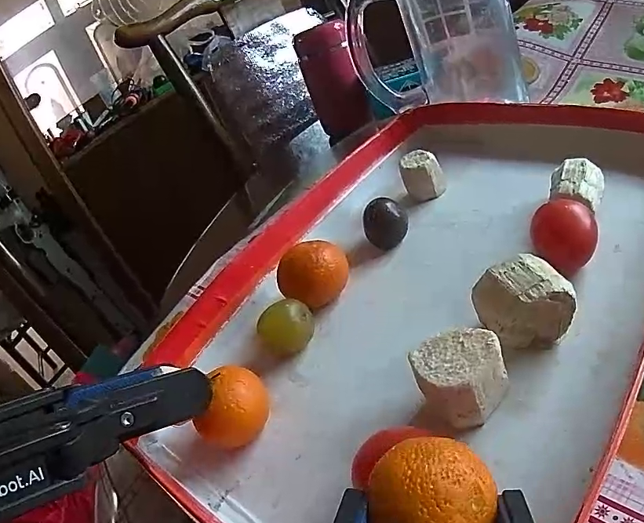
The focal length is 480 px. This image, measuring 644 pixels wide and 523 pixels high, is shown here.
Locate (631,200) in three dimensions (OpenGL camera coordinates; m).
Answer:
(0.161, 0.041, -0.221)

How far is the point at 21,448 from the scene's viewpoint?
107mm

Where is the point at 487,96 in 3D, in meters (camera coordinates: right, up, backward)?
(0.115, 0.128, -0.333)

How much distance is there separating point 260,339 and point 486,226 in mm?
133

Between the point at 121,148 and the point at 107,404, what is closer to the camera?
the point at 107,404

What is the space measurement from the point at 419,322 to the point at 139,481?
15.8 cm

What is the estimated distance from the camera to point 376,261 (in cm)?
26.1

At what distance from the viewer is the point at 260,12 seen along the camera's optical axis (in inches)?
30.15

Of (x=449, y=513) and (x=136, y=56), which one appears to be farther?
(x=136, y=56)

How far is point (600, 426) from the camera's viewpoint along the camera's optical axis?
13.4 cm

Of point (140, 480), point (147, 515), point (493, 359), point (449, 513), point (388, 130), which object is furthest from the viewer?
point (388, 130)

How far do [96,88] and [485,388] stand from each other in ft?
4.695

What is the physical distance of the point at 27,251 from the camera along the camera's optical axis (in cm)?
104.5

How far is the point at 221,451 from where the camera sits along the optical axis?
0.199 meters

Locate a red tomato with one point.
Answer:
(377, 446)

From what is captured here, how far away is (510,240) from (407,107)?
17.3 cm

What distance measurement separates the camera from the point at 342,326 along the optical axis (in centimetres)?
23.0

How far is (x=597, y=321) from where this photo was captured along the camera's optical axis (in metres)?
0.170
